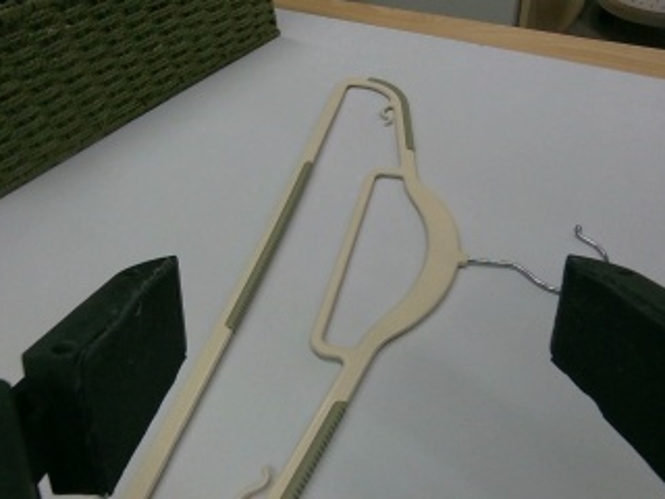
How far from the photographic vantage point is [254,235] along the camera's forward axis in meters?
0.305

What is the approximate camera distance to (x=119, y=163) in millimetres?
389

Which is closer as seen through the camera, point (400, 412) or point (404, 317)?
point (400, 412)

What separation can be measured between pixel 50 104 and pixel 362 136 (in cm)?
26.4

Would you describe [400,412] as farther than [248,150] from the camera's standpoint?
No

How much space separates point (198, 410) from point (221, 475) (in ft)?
0.115

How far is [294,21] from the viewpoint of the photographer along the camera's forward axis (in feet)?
1.818

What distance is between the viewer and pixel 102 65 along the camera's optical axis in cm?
39.5

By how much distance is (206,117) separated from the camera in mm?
422

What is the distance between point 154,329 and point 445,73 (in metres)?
0.402

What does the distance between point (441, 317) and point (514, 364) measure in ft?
0.140

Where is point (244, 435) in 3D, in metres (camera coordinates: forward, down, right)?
(0.213, 0.088, -0.042)

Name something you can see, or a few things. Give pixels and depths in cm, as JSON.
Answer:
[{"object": "hook", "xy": [530, 275], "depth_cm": 25.1}]

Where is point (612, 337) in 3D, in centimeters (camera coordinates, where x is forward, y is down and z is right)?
(8.3, 1.6, 5.1)

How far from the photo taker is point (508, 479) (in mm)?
186

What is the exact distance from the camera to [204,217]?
1.067 feet

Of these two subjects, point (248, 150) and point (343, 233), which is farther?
point (248, 150)

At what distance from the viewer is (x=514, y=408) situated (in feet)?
0.672
